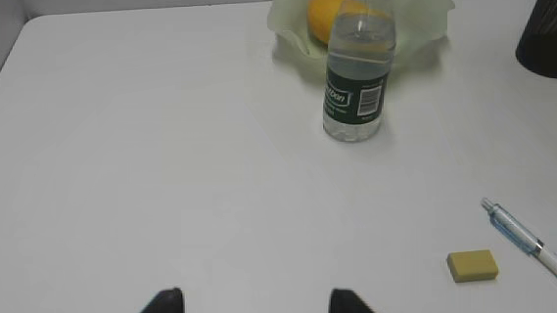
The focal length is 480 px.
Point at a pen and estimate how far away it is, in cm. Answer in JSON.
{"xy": [501, 219], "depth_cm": 40.9}
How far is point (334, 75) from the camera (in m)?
0.444
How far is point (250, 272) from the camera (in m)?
0.397
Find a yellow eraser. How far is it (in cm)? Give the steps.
Location: (469, 265)
Endpoints: (471, 251), (474, 280)
Span in pixels = √((474 − 471)² + (280 − 251)²) = 29 px
Actual span ≈ 2.2 cm
Distance from the camera = focal length × actual span / span in pixels = 480 × 2.2 / 29 = 36.4 cm
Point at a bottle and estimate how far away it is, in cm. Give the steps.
Location: (362, 43)
Endpoints: (328, 56), (392, 61)
Span in pixels = √((392 − 328)² + (61 − 56)²) = 64 px
Actual span ≈ 5.6 cm
Distance from the camera = focal length × actual span / span in pixels = 480 × 5.6 / 64 = 42.0 cm
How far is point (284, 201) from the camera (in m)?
0.444
